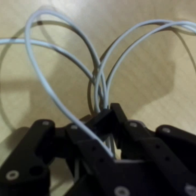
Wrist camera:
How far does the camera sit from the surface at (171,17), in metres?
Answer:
approx. 0.201 metres
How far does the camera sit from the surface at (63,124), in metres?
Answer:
approx. 0.161 metres
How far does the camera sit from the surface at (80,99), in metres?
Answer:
approx. 0.165 metres
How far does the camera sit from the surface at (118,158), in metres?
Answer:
approx. 0.091 metres
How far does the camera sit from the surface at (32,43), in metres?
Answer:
approx. 0.140 metres
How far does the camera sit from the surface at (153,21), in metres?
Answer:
approx. 0.188 metres
